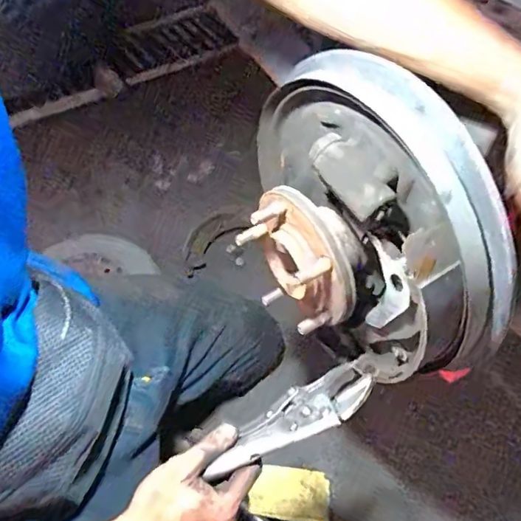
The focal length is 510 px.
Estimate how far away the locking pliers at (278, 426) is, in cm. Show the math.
Edges: (204, 470), (371, 391)
True size across the line of sight ≈ 16.7 cm
Apparent size = sqrt((371 - 204)^2 + (470 - 391)^2) = 185 px
Distance = focal length * true size / apparent size = 510 * 16.7 / 185 = 46.0 cm
